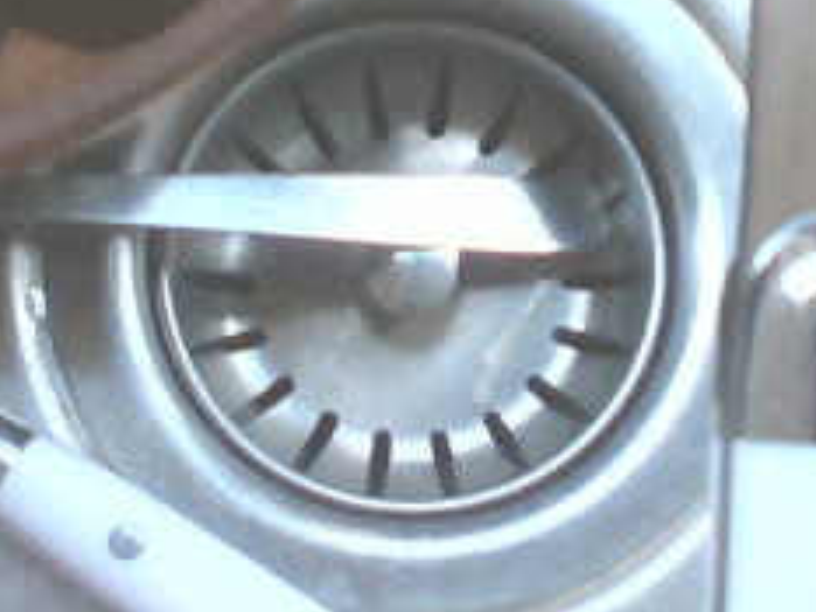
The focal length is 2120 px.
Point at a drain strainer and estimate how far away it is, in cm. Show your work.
Location: (397, 382)
Endpoints: (349, 507), (479, 31)
Size in the image = sqrt((479 - 349)^2 + (507 - 31)^2) = 493 px
Physical size: about 7.7 cm
Depth = focal length * physical size / size in the image = 2120 * 7.7 / 493 = 33.1 cm
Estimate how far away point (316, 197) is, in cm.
32.5
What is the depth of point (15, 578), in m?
0.31
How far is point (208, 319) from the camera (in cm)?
32.9
